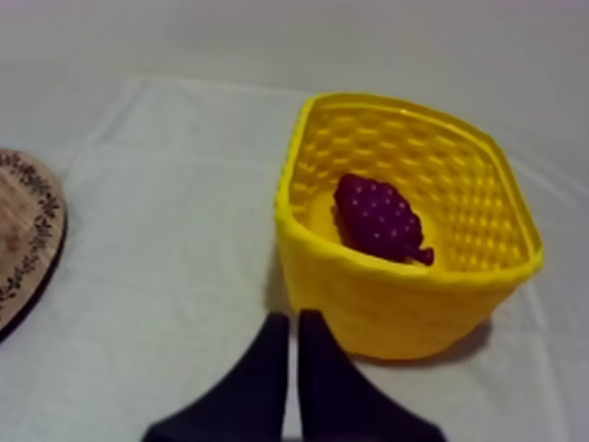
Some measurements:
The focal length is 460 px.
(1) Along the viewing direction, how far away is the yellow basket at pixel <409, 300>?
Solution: 25 cm, roughly.
